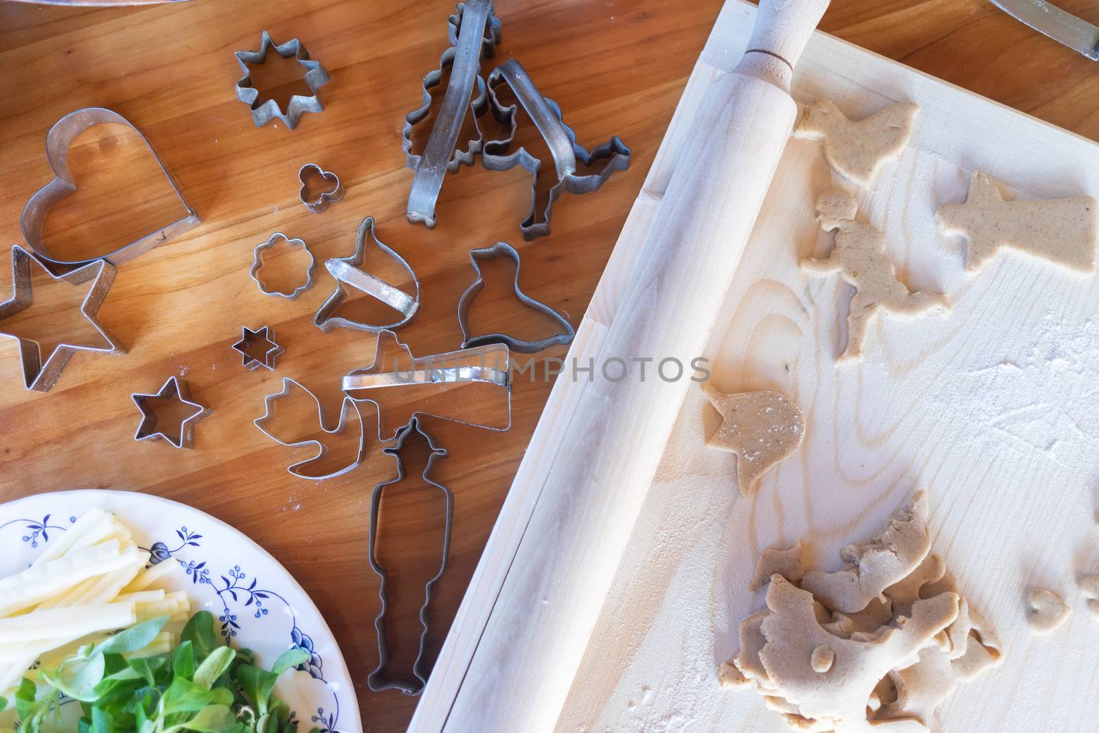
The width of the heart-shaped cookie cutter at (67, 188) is 3 in.
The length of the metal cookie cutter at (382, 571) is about 5 in.
